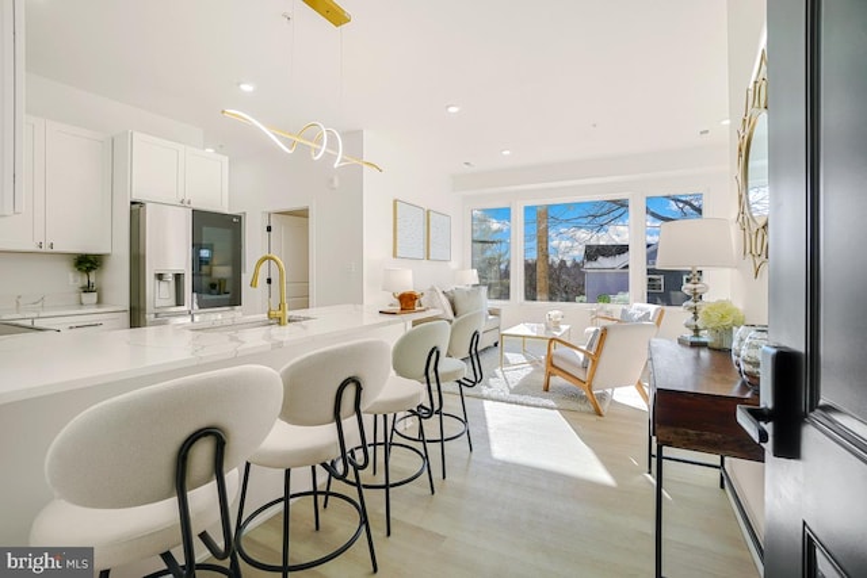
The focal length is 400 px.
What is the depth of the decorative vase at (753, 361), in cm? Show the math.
Edges: (761, 326), (749, 384)
Real span ≈ 18.9 cm
Span in the image = √((761 − 749)² + (384 − 326)²) = 59 px
Depth = focal length × real span / span in the image = 400 × 18.9 / 59 = 128.1 cm
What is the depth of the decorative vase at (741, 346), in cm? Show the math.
Edges: (767, 326), (733, 363)
Real span ≈ 17.6 cm
Span in the image = √((767 − 733)² + (363 − 326)²) = 50 px
Depth = focal length × real span / span in the image = 400 × 17.6 / 50 = 140.8 cm
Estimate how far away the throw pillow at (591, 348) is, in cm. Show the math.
Edges: (599, 327), (582, 367)
Real span ≈ 38.1 cm
Span in the image = √((599 − 582)² + (367 − 327)²) = 43 px
Depth = focal length × real span / span in the image = 400 × 38.1 / 43 = 354.4 cm
